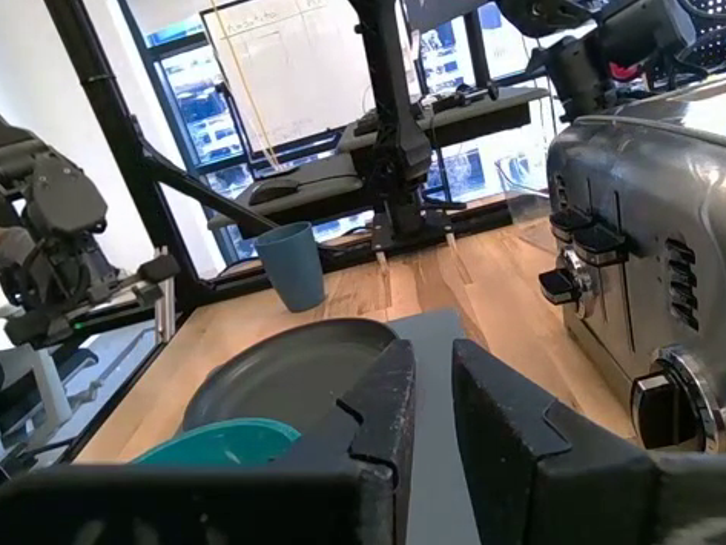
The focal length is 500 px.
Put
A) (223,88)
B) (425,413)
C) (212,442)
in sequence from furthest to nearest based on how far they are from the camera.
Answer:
(223,88), (425,413), (212,442)

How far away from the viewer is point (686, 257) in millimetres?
200

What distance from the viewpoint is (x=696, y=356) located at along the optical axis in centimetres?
21.0

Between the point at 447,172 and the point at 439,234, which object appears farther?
the point at 447,172

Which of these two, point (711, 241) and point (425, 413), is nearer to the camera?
point (711, 241)

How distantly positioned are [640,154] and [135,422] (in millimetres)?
498

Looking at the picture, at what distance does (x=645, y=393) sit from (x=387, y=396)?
0.196 meters

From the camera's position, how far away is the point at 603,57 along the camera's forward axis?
0.473 metres

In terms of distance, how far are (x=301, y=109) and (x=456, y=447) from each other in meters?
2.906

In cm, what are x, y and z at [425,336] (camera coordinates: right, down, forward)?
(6.4, 6.4, 49.6)

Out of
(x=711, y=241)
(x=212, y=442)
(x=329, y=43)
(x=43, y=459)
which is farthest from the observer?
(x=329, y=43)

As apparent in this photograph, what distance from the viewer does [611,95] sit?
48.4 cm

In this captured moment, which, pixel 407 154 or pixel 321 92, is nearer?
pixel 407 154

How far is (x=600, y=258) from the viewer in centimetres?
25.1

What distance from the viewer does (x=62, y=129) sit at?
2.893 m

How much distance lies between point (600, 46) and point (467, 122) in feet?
2.002

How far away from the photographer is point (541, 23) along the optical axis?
0.488m

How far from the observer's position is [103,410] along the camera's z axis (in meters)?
0.547

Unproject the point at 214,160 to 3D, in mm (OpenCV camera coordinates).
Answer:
(-998, -756, 3403)

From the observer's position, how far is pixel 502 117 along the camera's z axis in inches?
41.86

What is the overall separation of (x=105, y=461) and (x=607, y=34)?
611 millimetres

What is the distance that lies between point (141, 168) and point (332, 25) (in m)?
2.408

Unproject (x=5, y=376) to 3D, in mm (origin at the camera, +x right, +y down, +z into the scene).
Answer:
(-944, 276, 1349)
